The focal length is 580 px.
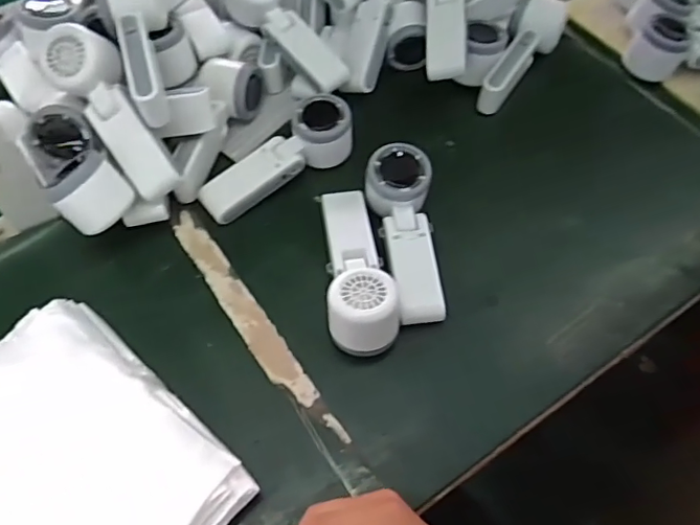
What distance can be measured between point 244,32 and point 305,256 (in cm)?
26.8

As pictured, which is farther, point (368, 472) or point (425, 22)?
point (425, 22)

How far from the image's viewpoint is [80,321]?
46.7cm

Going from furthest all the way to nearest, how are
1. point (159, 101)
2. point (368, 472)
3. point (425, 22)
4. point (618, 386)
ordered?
1. point (618, 386)
2. point (425, 22)
3. point (159, 101)
4. point (368, 472)

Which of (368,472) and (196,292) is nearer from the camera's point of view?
(368,472)

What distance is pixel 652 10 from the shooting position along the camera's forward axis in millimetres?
637

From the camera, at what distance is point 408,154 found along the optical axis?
21.45 inches

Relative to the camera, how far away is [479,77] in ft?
2.055

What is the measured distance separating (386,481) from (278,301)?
7.24 inches

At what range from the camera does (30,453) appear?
41.5 cm

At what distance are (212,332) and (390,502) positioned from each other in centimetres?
23.5

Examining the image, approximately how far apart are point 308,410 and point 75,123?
1.071ft

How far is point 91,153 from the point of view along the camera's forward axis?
49.7 centimetres

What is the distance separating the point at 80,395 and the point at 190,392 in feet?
0.281

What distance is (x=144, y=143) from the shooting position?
51.8cm

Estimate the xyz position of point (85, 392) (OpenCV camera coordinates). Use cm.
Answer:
(-19.9, 9.8, 43.8)

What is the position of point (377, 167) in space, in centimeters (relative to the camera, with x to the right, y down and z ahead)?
(2.5, -8.7, 53.8)

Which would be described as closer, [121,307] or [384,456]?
[384,456]

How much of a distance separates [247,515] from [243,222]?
0.268 metres

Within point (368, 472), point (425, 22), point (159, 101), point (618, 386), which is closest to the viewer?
point (368, 472)

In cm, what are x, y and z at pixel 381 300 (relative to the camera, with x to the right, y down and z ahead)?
(2.5, 3.0, 46.4)

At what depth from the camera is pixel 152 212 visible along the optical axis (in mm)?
536

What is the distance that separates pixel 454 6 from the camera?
605mm
